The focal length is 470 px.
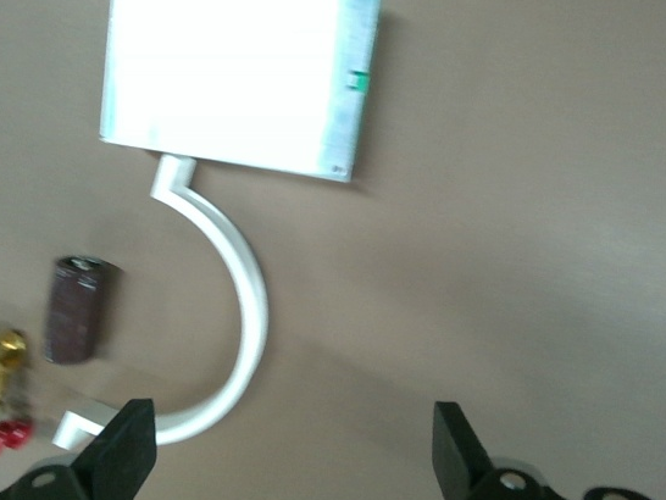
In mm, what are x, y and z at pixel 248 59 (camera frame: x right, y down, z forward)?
(-41, -93, 229)

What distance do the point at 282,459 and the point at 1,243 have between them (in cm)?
22.8

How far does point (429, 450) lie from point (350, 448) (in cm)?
5.0

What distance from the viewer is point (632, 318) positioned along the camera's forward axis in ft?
0.895

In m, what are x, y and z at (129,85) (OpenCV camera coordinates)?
(-0.103, -0.083, 0.235)

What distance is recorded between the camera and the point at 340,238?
27.8 cm

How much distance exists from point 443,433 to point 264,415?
188 millimetres

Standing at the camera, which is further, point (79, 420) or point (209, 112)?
point (79, 420)

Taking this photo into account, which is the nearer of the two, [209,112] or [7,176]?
[209,112]

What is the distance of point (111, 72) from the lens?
0.235 metres

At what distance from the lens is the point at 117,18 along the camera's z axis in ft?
0.756

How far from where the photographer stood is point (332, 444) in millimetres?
300

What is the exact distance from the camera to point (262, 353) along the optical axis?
0.294 metres

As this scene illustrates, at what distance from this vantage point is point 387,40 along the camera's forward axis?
258mm

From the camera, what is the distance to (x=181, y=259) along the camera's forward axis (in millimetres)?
289

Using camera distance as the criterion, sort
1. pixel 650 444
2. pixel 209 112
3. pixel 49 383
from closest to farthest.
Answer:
1. pixel 209 112
2. pixel 650 444
3. pixel 49 383

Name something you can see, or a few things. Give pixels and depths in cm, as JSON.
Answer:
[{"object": "flat silver metal plate", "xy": [222, 67], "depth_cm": 23.1}, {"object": "white curved bracket", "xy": [254, 305], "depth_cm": 26.6}, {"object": "dark brown cylinder", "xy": [78, 306], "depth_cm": 27.5}]

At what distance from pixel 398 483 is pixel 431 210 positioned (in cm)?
17.5
